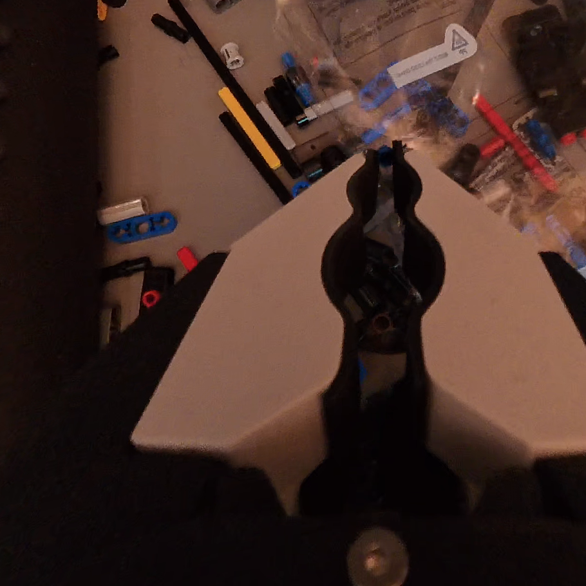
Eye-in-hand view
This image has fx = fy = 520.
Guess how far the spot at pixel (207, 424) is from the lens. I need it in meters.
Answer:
0.072 m
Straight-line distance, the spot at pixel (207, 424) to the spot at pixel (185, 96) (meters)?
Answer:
0.165 m
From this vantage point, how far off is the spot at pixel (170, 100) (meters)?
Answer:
0.204 m
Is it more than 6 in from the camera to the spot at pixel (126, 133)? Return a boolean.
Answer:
true
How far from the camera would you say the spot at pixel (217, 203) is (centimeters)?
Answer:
19.6 cm
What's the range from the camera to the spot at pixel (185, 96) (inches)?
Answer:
8.0 in
